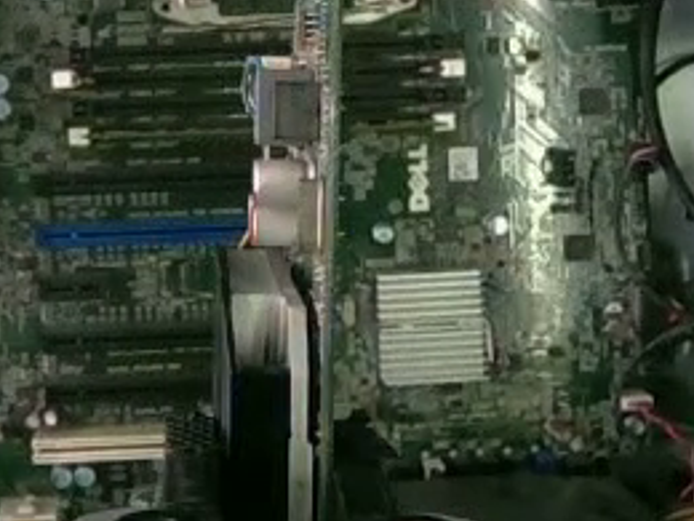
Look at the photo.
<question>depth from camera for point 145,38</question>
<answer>39.6 centimetres</answer>
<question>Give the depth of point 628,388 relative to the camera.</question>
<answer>44.5 centimetres</answer>
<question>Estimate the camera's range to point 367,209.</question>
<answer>41.9 centimetres</answer>
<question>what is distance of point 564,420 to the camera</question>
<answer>44.2 centimetres</answer>
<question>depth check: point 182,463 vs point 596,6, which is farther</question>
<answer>Point 596,6</answer>
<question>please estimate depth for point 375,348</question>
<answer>42.7 centimetres</answer>
